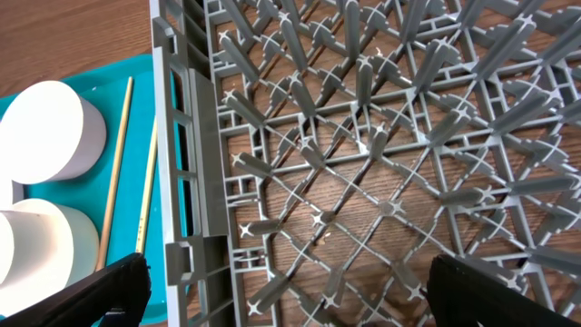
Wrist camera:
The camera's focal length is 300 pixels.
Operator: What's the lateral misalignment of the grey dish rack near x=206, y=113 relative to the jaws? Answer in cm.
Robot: 8.2 centimeters left
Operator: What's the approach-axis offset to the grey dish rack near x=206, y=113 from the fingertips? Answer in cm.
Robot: 21.3 centimeters
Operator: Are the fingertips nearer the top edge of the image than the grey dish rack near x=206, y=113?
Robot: no
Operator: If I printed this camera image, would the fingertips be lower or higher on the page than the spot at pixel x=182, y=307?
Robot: higher
